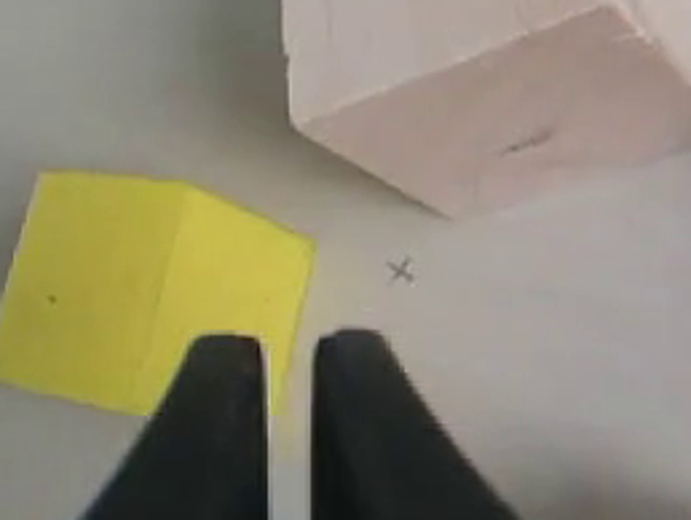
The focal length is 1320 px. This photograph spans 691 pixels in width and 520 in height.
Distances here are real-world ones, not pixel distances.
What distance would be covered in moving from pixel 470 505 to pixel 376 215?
0.981ft

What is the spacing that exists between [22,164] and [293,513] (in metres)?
0.180

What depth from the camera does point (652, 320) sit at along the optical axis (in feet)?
1.095

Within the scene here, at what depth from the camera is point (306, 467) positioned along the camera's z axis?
38.2 centimetres

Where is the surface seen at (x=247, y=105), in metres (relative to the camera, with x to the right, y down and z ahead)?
(-0.032, -0.050, 0.427)

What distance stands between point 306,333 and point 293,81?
0.103 meters

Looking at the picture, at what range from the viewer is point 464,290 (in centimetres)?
36.4

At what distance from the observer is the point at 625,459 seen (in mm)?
330

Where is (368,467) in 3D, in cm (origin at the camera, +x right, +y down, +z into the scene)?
(0.1, 1.4, 9.4)

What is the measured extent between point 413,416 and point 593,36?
0.633 ft

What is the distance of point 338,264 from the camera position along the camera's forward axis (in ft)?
1.282

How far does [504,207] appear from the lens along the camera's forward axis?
362 millimetres

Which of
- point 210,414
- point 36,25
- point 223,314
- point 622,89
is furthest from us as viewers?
point 36,25

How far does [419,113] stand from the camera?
30.6 centimetres

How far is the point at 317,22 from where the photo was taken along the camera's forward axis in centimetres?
30.9

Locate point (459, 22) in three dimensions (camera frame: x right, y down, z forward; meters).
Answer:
(0.025, -0.052, 0.287)

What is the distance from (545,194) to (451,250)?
3.1 centimetres

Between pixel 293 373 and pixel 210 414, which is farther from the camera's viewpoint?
pixel 293 373

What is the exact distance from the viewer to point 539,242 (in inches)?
13.96

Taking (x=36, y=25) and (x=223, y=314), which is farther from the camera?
(x=36, y=25)

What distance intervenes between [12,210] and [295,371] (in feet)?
0.490

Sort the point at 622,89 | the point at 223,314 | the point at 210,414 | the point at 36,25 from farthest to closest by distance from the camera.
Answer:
1. the point at 36,25
2. the point at 223,314
3. the point at 622,89
4. the point at 210,414
